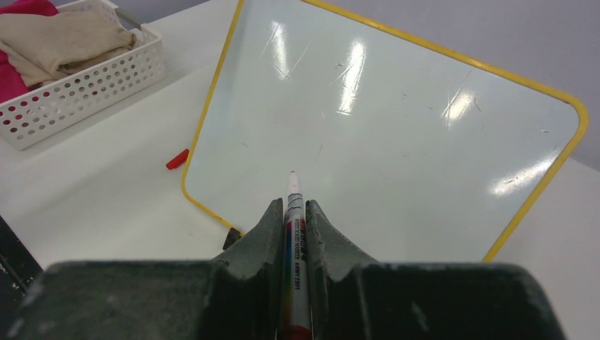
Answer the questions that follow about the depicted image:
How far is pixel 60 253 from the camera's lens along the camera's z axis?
1.240 feet

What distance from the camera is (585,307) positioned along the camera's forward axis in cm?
39.9

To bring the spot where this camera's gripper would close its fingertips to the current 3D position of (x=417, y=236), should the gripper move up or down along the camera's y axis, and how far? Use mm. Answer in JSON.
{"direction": "down", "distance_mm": 48}

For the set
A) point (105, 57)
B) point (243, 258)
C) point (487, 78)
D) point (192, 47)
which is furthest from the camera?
point (192, 47)

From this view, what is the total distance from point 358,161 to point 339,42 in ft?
0.40

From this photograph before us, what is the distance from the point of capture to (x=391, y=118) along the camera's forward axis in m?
0.30

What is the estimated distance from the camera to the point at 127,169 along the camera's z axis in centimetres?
46.2

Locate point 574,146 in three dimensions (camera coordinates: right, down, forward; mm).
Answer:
(224, -20, 246)

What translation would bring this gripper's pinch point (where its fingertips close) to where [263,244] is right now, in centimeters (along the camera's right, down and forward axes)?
(-0.9, 0.5, -6.0)

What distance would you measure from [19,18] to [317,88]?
50.2cm

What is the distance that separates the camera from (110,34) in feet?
1.75

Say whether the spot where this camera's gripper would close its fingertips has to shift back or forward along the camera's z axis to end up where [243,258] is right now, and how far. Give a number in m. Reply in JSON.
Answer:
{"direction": "back", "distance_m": 0.072}

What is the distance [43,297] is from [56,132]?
0.59 meters

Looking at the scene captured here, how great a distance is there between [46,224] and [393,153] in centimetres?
44.4

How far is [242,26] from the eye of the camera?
0.34 meters

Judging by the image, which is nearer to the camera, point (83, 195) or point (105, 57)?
point (83, 195)

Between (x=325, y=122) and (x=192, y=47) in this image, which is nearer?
(x=325, y=122)

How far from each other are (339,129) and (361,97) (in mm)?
39

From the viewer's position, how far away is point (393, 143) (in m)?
0.30

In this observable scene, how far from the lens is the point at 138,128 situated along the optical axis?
1.688 feet

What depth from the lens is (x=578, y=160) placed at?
580mm

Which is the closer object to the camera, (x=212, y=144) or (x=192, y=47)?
(x=212, y=144)

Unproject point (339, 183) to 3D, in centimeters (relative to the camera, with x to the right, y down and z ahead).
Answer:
(4.4, 1.3, 32.8)

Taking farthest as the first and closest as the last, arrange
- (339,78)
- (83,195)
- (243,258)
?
(83,195) > (339,78) > (243,258)

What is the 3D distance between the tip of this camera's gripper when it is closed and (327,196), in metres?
0.19

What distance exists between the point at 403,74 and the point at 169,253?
34.5 centimetres

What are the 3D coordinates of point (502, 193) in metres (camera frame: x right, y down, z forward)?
(0.183, 0.020, 0.272)
